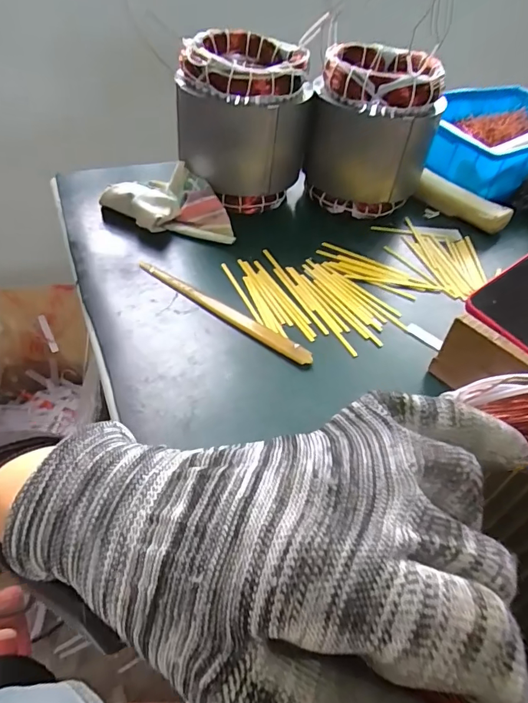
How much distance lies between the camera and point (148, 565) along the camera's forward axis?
120 millimetres

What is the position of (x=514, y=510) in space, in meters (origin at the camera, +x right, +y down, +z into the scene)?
(0.108, 0.069, 0.197)

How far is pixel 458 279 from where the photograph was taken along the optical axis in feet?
1.709

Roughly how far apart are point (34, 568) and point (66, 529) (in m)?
0.019

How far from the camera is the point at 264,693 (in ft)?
0.364

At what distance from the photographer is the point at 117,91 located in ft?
3.980

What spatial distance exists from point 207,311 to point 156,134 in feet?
3.915

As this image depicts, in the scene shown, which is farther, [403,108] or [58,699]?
[403,108]

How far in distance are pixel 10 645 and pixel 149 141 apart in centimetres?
131.5

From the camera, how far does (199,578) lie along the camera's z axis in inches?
4.44

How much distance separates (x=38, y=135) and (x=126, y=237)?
3.609 ft

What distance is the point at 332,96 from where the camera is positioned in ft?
1.699

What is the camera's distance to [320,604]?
0.102 meters

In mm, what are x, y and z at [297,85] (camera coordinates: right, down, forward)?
(37, -294, 503)

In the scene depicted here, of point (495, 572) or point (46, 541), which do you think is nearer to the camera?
point (495, 572)

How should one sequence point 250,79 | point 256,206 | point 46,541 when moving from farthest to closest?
point 256,206 > point 250,79 > point 46,541

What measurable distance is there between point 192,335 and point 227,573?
327 millimetres

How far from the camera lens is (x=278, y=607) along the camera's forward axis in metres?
0.105

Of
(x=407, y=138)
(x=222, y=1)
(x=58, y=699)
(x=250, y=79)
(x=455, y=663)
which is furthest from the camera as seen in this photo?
(x=222, y=1)

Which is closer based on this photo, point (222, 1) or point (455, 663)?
point (455, 663)

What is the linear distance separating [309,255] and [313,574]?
453 mm

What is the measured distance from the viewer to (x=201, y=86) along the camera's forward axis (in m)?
0.489

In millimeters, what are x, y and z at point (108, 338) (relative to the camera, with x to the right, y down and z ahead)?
(-141, -12, 414)
